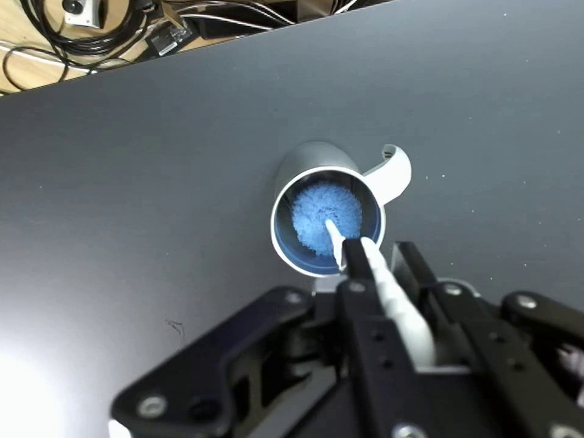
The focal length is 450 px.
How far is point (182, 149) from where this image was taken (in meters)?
0.549

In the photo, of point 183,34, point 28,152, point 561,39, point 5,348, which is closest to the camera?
point 561,39

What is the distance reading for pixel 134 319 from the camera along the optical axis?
604 millimetres

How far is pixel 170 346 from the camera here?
0.612 m

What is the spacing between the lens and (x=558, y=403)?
0.247 ft

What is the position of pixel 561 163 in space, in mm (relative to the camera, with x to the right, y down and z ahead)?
(330, -67, 541)

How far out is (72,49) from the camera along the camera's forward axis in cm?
125.3

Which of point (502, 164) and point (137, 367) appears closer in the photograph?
point (502, 164)

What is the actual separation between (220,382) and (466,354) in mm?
54

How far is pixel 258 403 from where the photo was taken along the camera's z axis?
107 mm

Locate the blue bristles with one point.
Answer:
(316, 213)

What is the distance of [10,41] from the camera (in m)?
1.264

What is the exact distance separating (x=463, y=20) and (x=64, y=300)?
60.7 cm

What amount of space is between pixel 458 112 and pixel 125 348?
53.0 cm

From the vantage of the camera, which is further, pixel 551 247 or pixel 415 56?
pixel 551 247

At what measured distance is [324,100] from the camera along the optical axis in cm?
53.1

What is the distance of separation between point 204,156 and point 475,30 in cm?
34.9

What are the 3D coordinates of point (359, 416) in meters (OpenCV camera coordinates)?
(0.013, 0.036, 0.082)
